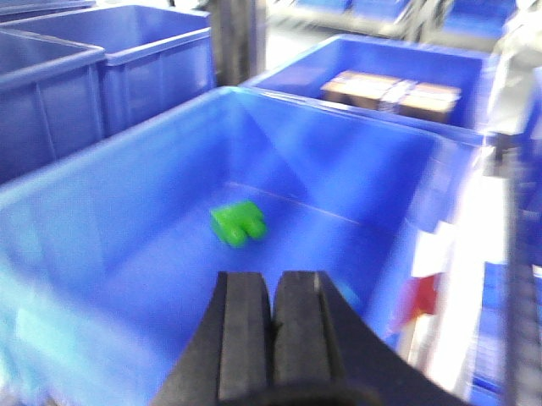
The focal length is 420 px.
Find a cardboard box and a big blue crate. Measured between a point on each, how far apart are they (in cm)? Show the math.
Cardboard box: pixel (422, 101), depth ≈ 88.2 cm
Big blue crate: pixel (52, 118), depth ≈ 63.9 cm
Difference across the image ≈ 64.6 cm
Depth difference = 88.2 − 63.9 = 24.3 cm
Distance = √(difference across the image² + depth difference²) = √(64.6² + 24.3²) = 69.0 cm
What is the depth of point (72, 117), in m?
0.669
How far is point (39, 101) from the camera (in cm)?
61.1
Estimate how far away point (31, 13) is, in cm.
95.0
